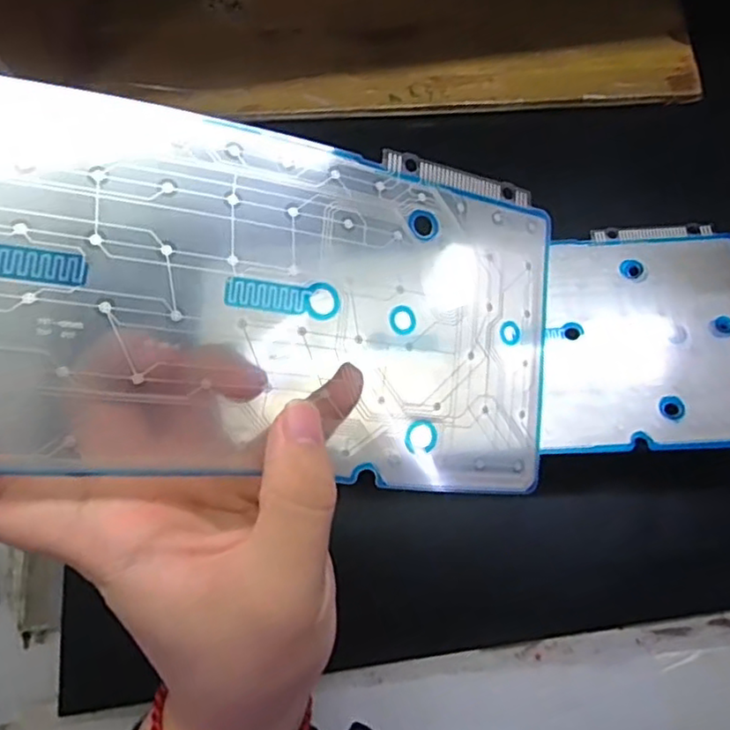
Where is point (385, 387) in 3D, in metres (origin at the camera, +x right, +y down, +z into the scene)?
(0.007, 0.006, 0.211)

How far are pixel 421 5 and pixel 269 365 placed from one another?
0.350 meters

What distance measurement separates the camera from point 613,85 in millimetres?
393

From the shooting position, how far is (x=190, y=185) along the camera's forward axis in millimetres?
190

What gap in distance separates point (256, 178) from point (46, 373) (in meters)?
0.082

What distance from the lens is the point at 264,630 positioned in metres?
0.187

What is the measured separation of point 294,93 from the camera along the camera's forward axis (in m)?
0.412

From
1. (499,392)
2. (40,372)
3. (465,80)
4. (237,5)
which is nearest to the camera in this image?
(40,372)

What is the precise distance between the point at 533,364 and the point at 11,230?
0.576ft

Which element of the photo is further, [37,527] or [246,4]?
[246,4]

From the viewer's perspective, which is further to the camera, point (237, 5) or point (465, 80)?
point (237, 5)

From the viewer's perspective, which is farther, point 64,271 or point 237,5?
point 237,5

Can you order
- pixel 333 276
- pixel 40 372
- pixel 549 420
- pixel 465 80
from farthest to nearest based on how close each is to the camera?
pixel 465 80
pixel 549 420
pixel 333 276
pixel 40 372

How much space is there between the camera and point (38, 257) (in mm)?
177

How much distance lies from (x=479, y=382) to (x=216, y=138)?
0.120 metres

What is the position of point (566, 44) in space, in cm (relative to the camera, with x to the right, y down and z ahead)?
(13.8, -22.0, 41.2)

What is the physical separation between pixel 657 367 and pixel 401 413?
0.161 meters

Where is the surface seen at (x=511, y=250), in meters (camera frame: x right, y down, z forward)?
(0.056, -0.044, 0.236)

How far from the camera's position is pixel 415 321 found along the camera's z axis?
0.708ft

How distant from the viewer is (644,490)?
0.325 meters

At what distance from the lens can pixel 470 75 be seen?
1.333ft

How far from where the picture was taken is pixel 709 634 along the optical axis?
1.005ft

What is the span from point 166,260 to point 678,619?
0.291 m
